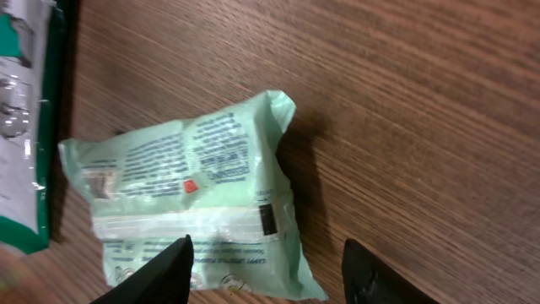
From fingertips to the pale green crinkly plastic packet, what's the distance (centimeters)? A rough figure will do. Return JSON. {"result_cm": 4}
